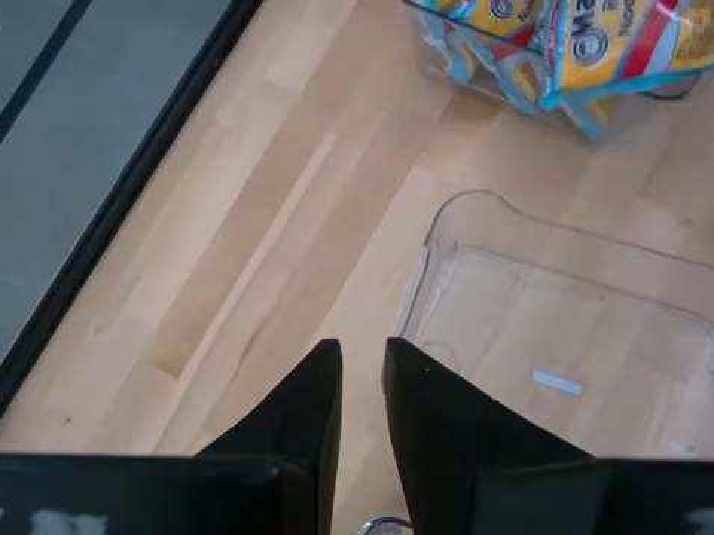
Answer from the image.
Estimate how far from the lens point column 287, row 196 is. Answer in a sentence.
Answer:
I'd estimate 18.8 inches.
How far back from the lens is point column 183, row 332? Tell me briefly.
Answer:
About 18.0 inches from the camera.
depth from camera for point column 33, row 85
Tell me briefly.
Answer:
59.3 inches from the camera.
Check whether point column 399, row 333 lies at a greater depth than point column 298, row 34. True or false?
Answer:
false
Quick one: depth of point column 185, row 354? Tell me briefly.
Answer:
About 17.8 inches.
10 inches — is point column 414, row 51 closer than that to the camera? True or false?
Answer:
false
